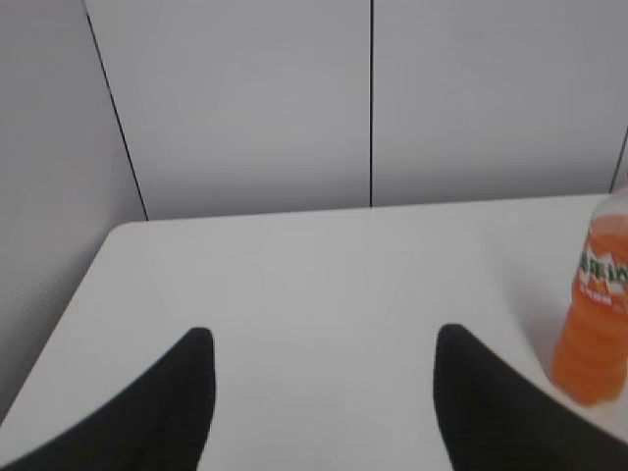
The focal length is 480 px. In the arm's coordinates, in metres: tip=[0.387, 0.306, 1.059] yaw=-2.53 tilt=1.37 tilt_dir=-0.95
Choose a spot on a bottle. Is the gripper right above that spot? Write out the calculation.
Bottle: at (592, 348)
Spot straight below the gripper: below the image
Gap right in the image ≈ 0.220 m
Gap up in the image ≈ 0.211 m
Image right, in the arm's axes = (cos(yaw), sin(yaw)) = (cos(-2.53), sin(-2.53)) = (-0.819, -0.574)
Image up, in the arm's axes = (-sin(yaw), cos(yaw)) = (0.574, -0.819)
Move = gap right * image right + gap up * image up = 0.220 * (-0.819, -0.574) + 0.211 * (0.574, -0.819) = (-0.059, -0.299) m
New position = tip + move = (0.387, 0.306) + (-0.059, -0.299) = (0.328, 0.007) m
Distance to move = sqrt((-0.059)^2 + (-0.299)^2) = 0.305 m
Lined up (within 0.02 m)? 0.305 >= 0.02, so no
